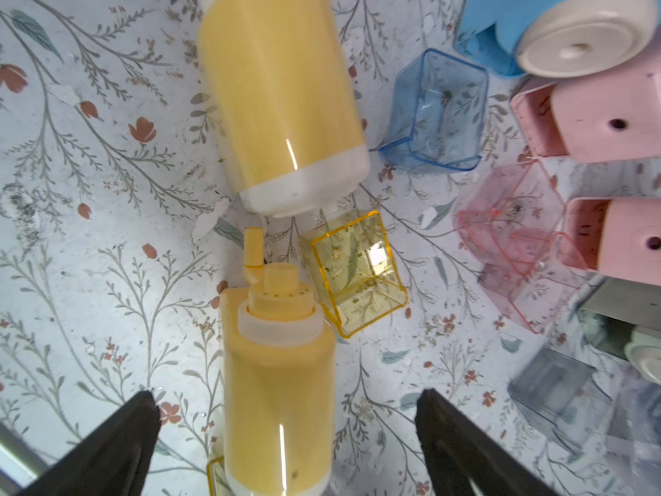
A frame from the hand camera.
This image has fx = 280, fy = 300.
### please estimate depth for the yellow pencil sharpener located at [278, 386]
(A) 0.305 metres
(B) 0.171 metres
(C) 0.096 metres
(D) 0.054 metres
C

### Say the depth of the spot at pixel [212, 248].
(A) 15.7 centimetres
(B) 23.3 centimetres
A

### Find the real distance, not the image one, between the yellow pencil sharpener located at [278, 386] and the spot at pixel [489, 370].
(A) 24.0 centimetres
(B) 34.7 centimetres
A

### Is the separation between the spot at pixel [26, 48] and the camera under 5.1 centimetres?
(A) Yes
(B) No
B

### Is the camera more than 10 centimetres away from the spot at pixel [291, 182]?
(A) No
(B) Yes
A

